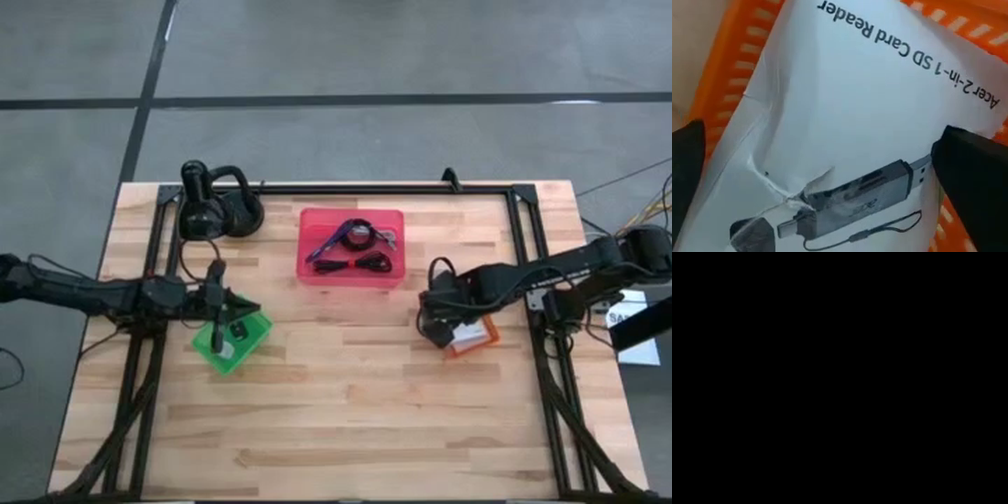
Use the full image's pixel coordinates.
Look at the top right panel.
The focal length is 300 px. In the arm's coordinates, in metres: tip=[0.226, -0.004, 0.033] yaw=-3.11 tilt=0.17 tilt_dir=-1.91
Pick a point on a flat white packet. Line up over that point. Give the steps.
Flat white packet: at (871, 107)
Where the gripper would land: (824, 138)
Offset right in the picture ≈ 0.012 m
Offset up in the picture ≈ 0.015 m
Picture right, in the arm's axes = (cos(yaw), sin(yaw)) = (cos(-3.11), sin(-3.11)) = (-1.000, -0.032)
Picture up, in the arm's axes = (-sin(yaw), cos(yaw)) = (0.032, -1.000)
Move = offset right × picture right + offset up × picture up = 0.012 × (-1.000, -0.032) + 0.015 × (0.032, -1.000) = (-0.012, -0.015) m
Target = tip + move = (0.226, -0.004) + (-0.012, -0.015) = (0.214, -0.019) m
Length of the move = √((-0.012)² + (-0.015)²) = 0.019 m
Lined up to begin with (within 0.02 m)? 0.019 < 0.02, so yes
